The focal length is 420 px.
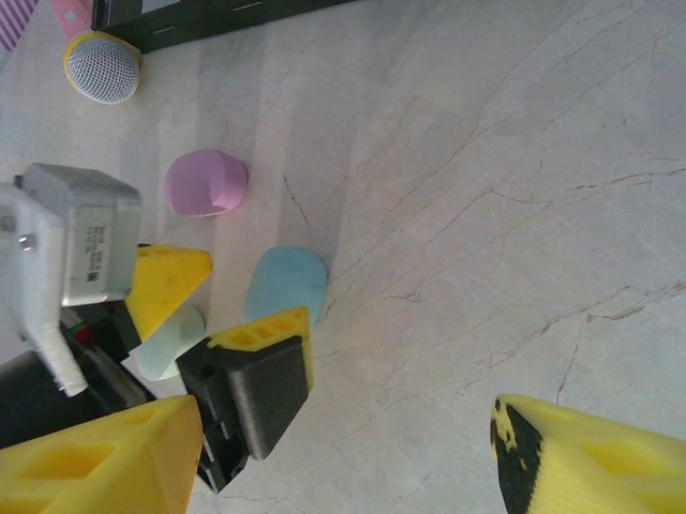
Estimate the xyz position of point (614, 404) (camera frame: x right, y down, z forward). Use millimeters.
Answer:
(114, 60, 172)

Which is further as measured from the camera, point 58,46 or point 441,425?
point 58,46

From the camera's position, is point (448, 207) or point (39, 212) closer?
point (39, 212)

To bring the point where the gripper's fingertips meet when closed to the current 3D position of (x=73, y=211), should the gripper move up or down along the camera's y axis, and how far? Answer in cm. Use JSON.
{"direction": "up", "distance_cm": 4.9}

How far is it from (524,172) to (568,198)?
22mm

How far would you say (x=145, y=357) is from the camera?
29.4cm

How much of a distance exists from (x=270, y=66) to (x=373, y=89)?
0.266 feet

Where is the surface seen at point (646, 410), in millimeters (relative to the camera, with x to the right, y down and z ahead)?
(123, 61, 166)

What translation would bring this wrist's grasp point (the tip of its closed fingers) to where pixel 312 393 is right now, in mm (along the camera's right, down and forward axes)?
(-17, 45, 158)

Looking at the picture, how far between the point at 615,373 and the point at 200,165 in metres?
0.248

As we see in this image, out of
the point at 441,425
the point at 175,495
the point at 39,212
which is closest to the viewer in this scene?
the point at 175,495

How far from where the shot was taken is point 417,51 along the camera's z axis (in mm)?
221

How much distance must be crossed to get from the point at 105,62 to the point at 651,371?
38.3cm

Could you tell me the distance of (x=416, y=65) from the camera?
22.1 centimetres

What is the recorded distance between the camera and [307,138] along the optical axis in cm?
25.7

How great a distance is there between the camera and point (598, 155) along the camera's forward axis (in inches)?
6.97

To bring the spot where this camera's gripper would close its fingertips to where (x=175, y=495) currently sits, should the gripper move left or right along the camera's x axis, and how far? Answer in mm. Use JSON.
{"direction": "left", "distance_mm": 33}

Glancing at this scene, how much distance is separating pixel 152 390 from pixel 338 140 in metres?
0.241

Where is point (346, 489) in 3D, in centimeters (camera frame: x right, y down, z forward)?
(0.5, 13.1, 23.6)

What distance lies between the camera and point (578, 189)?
181 mm

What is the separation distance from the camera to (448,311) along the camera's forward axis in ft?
0.685

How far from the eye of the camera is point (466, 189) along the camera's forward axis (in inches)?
8.11

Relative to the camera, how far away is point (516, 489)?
8.1cm

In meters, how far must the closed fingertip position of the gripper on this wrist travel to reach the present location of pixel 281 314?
0.107

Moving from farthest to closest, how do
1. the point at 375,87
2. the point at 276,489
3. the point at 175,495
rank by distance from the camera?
the point at 276,489 > the point at 375,87 > the point at 175,495

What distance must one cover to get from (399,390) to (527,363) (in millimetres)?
66
